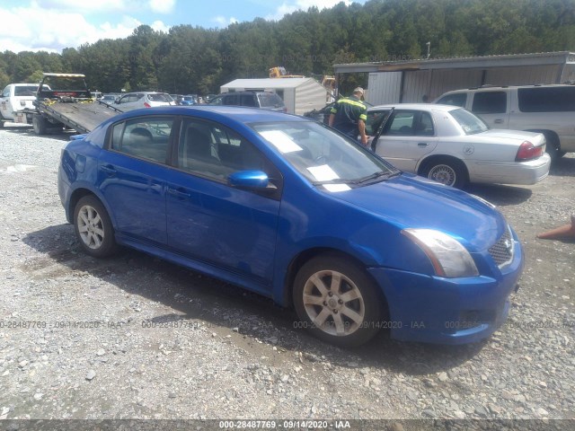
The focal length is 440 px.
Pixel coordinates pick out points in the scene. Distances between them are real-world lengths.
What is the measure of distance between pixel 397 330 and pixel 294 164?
136 centimetres

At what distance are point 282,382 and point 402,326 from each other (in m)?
0.82

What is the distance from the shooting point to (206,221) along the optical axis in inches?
136

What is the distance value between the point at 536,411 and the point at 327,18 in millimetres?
83998

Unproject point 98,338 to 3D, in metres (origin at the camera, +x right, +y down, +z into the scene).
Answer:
(-1.35, 0.87, 3.11)

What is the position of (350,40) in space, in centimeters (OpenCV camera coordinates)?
(1033, -2849, 7131)

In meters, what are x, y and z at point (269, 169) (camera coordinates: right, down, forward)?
(-0.13, -0.34, 3.21)

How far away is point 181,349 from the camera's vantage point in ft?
9.79

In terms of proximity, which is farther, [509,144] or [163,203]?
[509,144]

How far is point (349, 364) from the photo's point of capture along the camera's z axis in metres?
2.87

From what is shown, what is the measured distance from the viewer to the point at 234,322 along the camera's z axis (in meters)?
3.35

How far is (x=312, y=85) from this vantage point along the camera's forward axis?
96.5ft

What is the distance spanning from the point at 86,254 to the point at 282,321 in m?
2.46

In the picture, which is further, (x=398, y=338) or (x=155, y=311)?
(x=155, y=311)

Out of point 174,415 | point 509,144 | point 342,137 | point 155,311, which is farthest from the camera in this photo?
point 509,144

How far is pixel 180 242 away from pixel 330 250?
1.42 m

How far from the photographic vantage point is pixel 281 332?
3223mm

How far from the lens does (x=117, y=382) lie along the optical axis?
104 inches

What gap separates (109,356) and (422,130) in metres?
6.03

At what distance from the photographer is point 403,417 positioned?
2412mm

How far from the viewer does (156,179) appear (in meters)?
3.77

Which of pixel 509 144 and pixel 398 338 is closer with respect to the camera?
pixel 398 338

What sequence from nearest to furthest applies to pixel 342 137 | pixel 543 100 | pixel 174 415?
pixel 174 415 → pixel 342 137 → pixel 543 100
